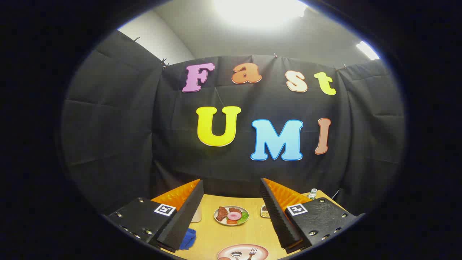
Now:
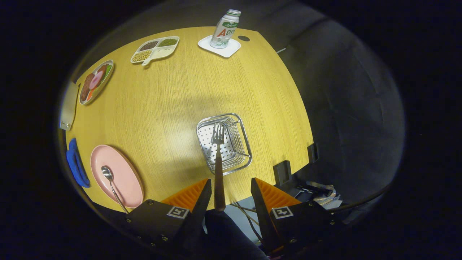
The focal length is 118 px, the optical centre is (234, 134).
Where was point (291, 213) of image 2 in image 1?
on the gripper
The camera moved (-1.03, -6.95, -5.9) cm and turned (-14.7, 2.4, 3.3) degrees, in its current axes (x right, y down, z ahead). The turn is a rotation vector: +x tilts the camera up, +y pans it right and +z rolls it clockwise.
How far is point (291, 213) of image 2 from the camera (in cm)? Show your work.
In image 1: it moves with the camera, so can't triangulate
Depth by eye ≈ 5.8 cm
